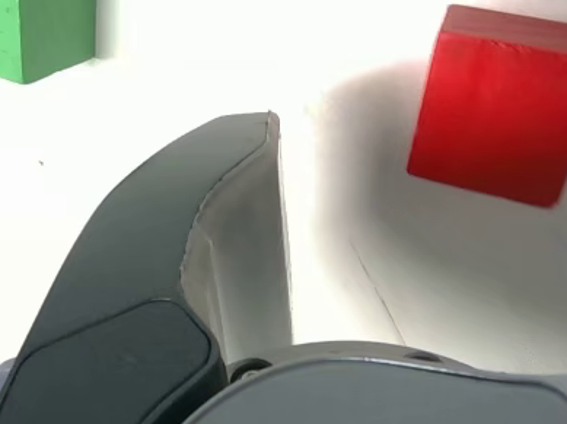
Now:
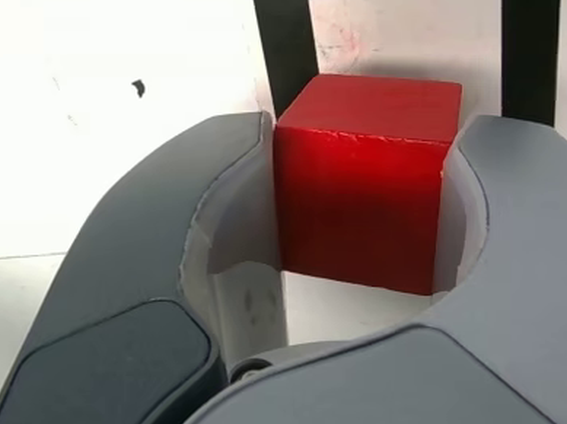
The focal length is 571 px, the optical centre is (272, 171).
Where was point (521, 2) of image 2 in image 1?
out of view
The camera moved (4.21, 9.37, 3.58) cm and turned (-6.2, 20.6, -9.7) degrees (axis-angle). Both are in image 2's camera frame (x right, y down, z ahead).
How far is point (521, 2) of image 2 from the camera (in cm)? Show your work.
Same point in image 1: out of view, so can't triangulate
Depth ~ 18.2 cm
